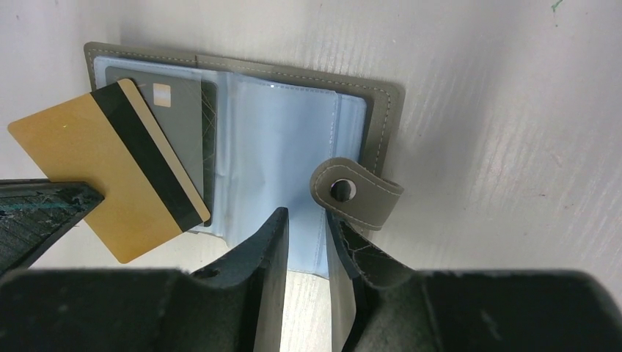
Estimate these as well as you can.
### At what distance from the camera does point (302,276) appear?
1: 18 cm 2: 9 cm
1

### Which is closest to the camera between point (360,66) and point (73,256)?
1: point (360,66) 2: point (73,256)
1

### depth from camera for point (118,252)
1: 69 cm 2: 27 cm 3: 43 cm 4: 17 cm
4

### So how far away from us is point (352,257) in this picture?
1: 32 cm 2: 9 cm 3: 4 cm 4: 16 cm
2

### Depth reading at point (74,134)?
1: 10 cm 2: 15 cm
2

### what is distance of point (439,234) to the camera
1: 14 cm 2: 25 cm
1

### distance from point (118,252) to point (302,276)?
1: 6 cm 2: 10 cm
2

